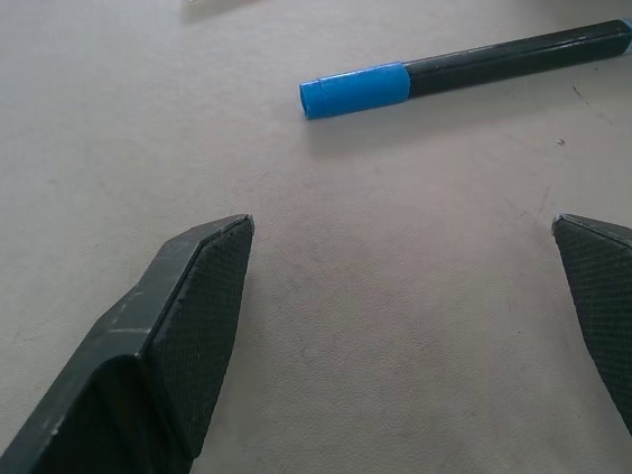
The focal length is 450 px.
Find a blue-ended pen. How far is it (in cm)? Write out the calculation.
Position in the image: (387, 84)
Endpoints: (501, 44), (508, 77)
Size in the image = √((508 - 501)² + (77 - 44)²) = 34 px
Physical size ≈ 1.0 cm
Depth = focal length · physical size / size in the image = 450 · 1.0 / 34 = 13.2 cm
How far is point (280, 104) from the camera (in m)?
0.134
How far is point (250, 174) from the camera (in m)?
0.119
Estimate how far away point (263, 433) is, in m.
0.084
